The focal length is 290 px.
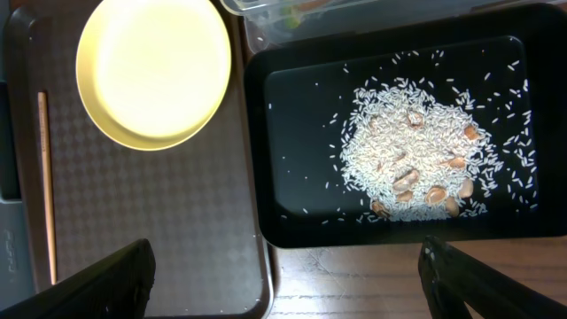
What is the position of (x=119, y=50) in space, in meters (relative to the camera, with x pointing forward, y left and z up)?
(0.332, 0.188, 0.125)

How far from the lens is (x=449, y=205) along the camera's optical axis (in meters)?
0.272

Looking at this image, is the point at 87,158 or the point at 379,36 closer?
the point at 379,36

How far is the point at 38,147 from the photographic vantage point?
1.170 feet

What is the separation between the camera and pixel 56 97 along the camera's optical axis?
13.85 inches

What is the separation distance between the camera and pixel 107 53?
0.334m

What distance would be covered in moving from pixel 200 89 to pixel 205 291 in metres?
0.228

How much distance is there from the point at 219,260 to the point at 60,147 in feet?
0.796

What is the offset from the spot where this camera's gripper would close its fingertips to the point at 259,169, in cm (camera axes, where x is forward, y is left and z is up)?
(19.9, 2.2, 2.3)

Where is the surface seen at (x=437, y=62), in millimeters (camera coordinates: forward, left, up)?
(272, -149, 91)

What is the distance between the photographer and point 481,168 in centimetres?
26.7

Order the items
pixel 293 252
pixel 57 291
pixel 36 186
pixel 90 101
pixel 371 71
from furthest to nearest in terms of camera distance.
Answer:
pixel 36 186 > pixel 90 101 > pixel 293 252 > pixel 371 71 > pixel 57 291

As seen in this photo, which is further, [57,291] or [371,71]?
[371,71]

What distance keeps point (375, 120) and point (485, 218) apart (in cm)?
13.6

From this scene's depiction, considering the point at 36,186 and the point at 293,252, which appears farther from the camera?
the point at 36,186

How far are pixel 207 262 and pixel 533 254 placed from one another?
1.063 feet

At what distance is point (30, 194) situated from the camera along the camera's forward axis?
356 mm

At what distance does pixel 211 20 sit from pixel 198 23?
0.63 inches

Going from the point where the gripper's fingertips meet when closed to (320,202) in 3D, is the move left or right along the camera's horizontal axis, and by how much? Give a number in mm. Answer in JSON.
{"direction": "right", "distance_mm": 41}

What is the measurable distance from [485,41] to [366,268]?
24.5 cm

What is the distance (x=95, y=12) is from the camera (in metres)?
0.326

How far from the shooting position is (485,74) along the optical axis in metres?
0.264

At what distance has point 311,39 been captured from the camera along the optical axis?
26.6 cm

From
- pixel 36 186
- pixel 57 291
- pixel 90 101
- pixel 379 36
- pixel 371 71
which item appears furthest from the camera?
pixel 36 186

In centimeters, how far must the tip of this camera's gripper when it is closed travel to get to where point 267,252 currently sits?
22.4

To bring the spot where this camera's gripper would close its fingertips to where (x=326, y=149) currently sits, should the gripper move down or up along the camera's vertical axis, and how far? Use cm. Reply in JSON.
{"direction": "up", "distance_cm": 4.4}

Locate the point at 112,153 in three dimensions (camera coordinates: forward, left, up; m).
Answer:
(0.341, 0.201, 0.005)
